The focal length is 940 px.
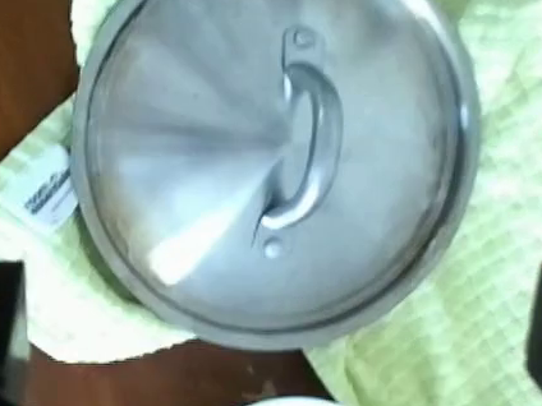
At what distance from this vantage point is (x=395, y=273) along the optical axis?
1.498ft

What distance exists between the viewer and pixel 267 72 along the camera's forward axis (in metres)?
0.42

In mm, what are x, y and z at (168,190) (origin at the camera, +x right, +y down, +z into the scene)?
(-45, -5, 411)

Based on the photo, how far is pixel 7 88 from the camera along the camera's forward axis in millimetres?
391

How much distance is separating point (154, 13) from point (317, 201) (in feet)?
0.35

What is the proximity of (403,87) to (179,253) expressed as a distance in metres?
0.13

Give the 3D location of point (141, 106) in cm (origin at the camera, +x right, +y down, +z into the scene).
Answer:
(-5.6, -4.2, 40.3)

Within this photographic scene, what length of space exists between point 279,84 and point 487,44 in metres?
0.10

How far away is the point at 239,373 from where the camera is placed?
0.45 m

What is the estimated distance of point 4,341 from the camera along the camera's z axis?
125mm

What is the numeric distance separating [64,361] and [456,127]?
212 mm

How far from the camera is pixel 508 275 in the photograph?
486 millimetres

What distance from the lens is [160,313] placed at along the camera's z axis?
413 millimetres

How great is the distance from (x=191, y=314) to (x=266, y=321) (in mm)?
37

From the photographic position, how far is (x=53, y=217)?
0.39 metres

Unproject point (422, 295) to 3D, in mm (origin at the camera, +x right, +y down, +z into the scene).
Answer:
(71, 45, 473)

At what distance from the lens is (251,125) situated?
0.42 m
